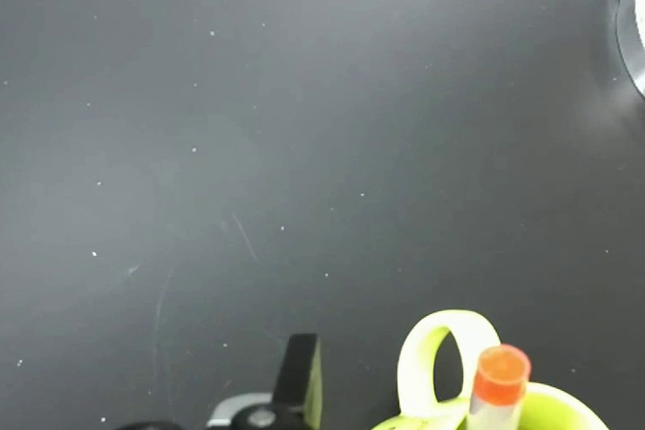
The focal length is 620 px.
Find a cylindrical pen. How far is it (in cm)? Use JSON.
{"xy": [498, 416], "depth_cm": 19.2}
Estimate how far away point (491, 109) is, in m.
0.39
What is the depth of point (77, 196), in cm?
28.0
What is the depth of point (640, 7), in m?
0.44
